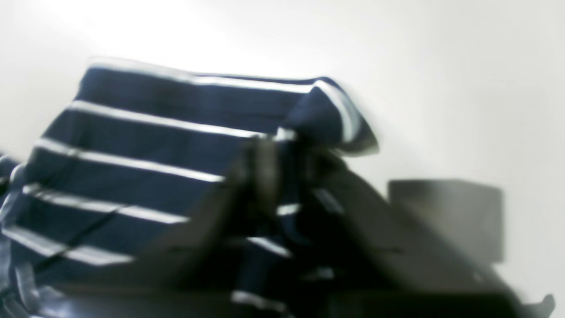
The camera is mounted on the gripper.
- In this picture, how far from the camera is the surface at <258, 103>?
- Relative to the camera, the surface at <258, 103> sits at a depth of 12.8 cm.
- depth from camera for the surface at <5, 23>
- The surface at <5, 23> sits 19.2 cm from the camera.
- Estimate depth: the surface at <458, 226>.
- By my estimate, the surface at <458, 226> is 11.2 cm from the camera.
- So how far is the surface at <476, 161> from the surface at <258, 103>?
- The vector from the surface at <476, 161> to the surface at <258, 103> has a length of 10.8 cm.
- what is distance of the surface at <327, 12> to the camera
- The surface at <327, 12> lies at roughly 12.7 cm from the camera.
